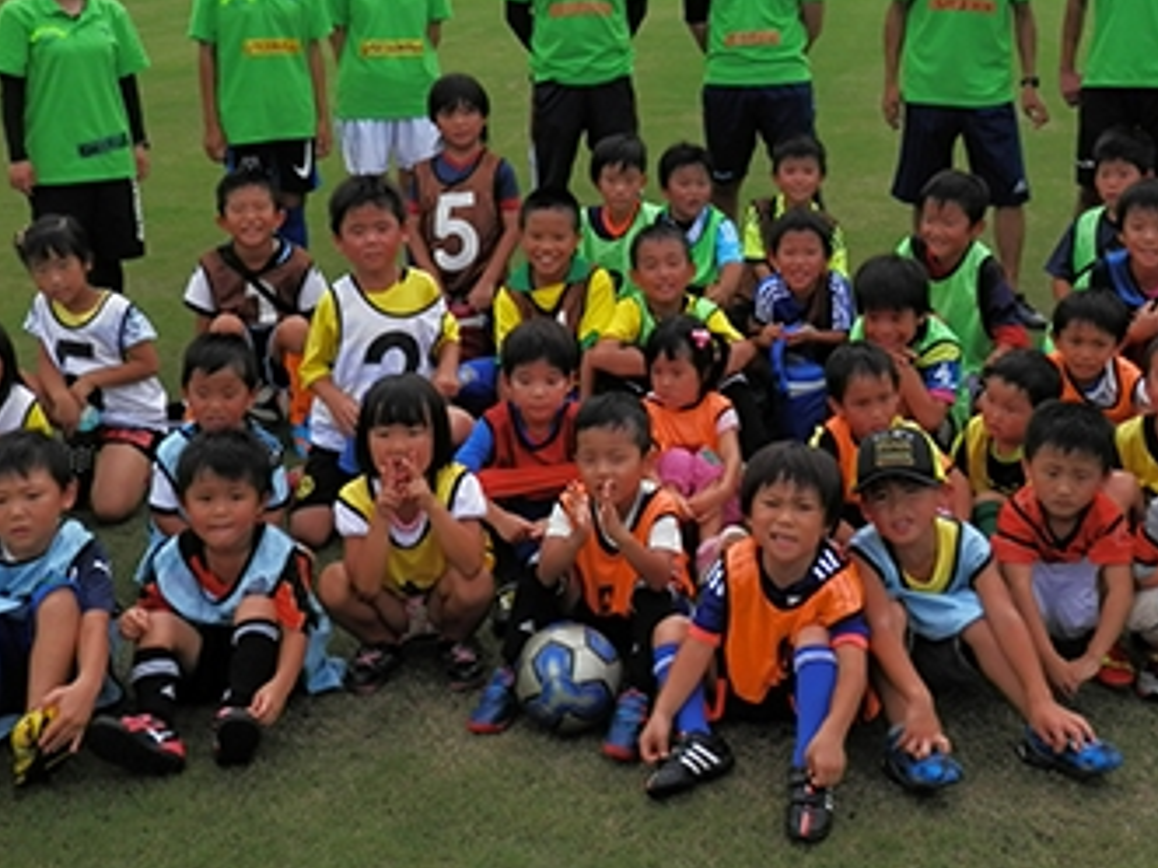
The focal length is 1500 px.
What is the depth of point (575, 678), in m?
3.311
